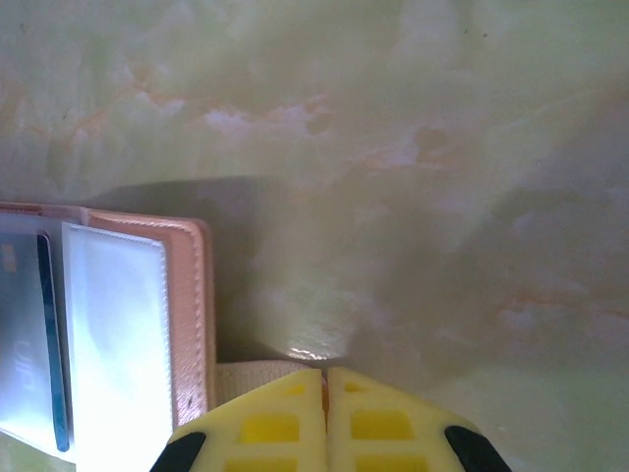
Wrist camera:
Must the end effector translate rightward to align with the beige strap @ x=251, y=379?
No
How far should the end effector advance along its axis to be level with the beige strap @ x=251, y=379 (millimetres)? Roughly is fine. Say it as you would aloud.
Twelve millimetres
